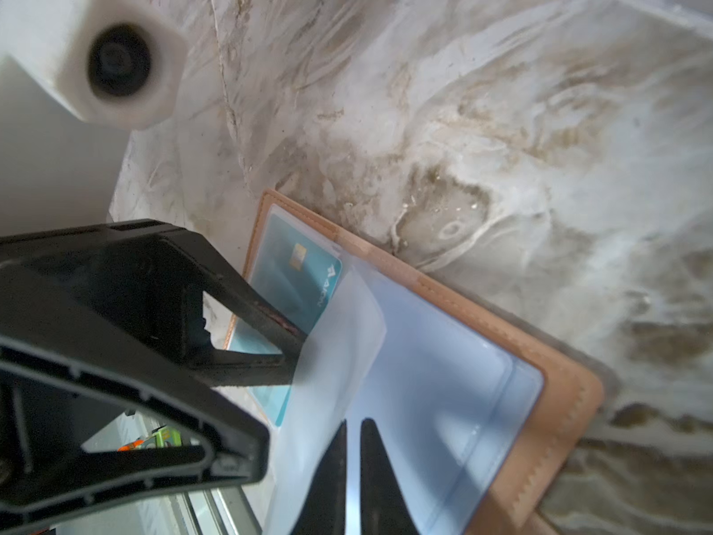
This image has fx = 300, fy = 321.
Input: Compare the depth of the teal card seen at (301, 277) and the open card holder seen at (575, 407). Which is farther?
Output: The teal card is further away.
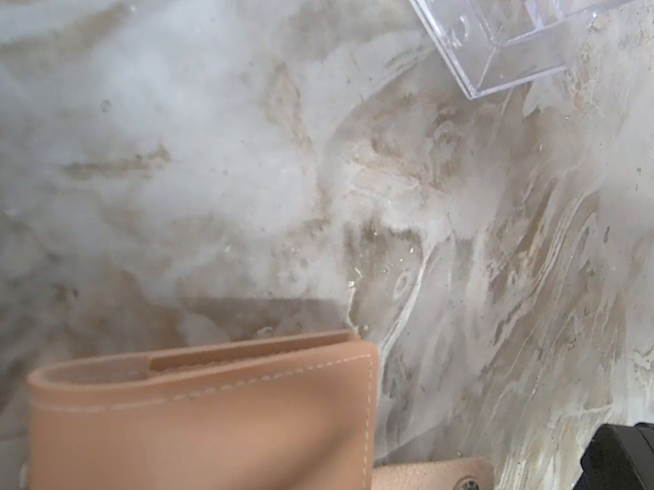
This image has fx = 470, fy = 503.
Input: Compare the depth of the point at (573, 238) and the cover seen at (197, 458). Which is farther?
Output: The point at (573, 238) is further away.
